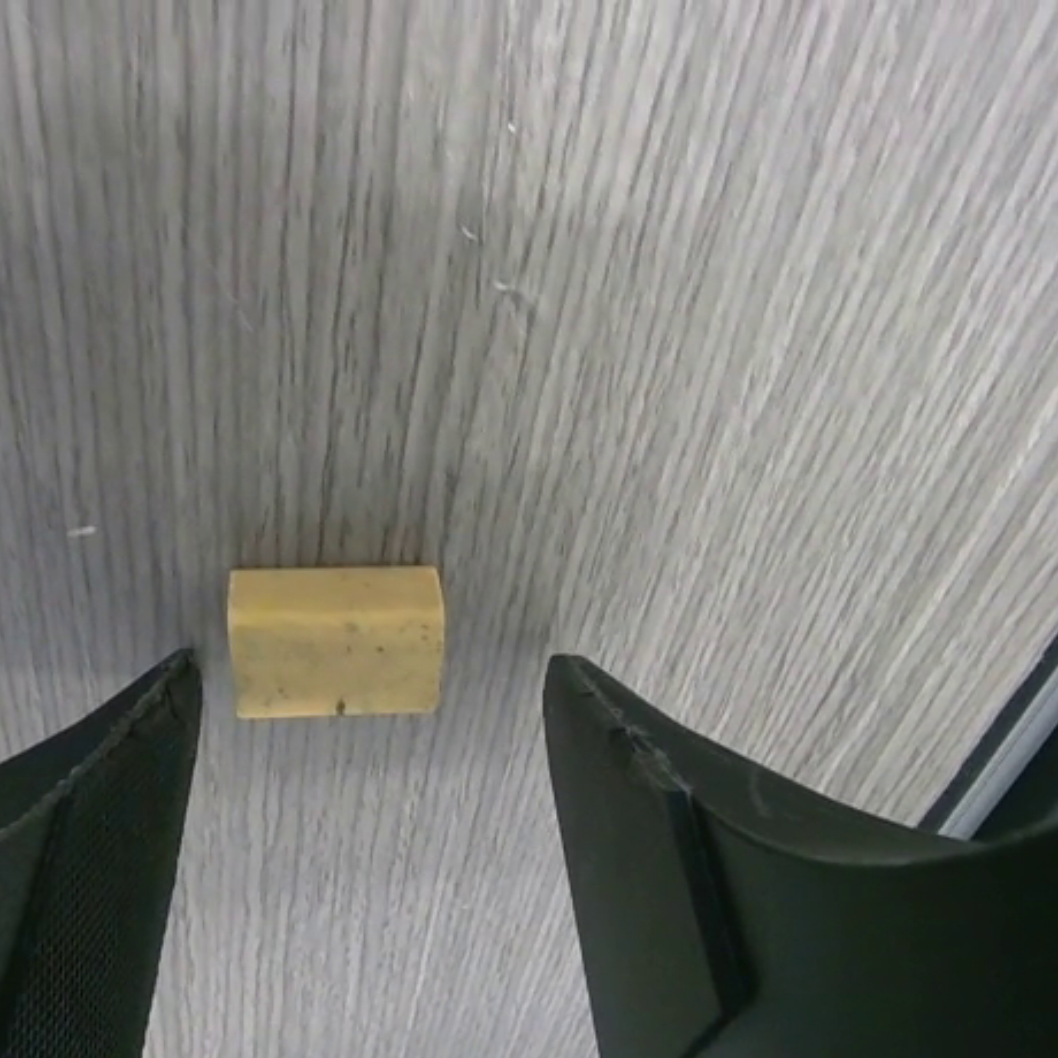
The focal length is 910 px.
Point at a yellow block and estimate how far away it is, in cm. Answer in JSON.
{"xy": [330, 642], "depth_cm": 13.4}
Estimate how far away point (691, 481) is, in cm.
13.9
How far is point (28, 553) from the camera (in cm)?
13.5
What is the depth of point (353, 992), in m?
0.220
